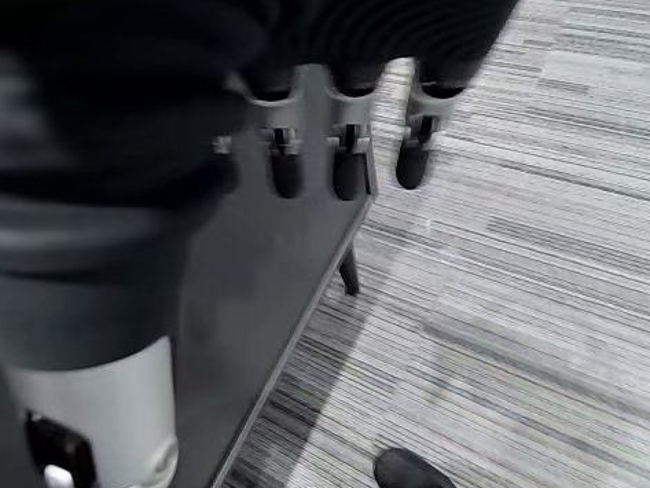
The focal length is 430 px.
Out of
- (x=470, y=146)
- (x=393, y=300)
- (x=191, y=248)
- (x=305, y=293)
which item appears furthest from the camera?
(x=470, y=146)

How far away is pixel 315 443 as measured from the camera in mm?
615

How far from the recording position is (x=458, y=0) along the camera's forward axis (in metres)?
0.081

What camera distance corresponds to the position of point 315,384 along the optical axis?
0.657 metres

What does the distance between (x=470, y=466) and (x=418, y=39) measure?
1.989ft

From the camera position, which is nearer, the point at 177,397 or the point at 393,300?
the point at 177,397

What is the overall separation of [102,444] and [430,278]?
67.5 centimetres

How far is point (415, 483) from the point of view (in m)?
0.536

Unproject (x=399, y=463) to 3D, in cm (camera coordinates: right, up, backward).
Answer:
(10.0, -29.7, -56.2)

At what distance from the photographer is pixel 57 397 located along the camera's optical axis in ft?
0.198

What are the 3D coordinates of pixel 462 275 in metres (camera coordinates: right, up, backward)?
(0.217, -0.051, -0.699)

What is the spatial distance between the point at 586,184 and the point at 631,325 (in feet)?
0.786

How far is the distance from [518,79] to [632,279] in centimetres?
43.2

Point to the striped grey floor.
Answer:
(608,248)

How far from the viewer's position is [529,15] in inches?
37.24

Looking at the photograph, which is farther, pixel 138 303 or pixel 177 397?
pixel 177 397

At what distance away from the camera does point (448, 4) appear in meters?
0.081

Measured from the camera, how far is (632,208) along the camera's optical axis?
69.9 centimetres
